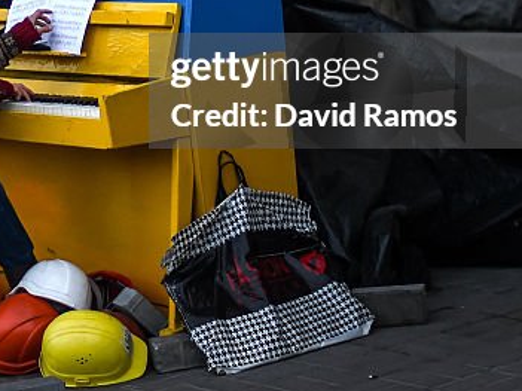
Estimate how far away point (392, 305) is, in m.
5.879
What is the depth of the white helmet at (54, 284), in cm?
582.4
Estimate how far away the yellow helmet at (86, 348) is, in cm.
556.6
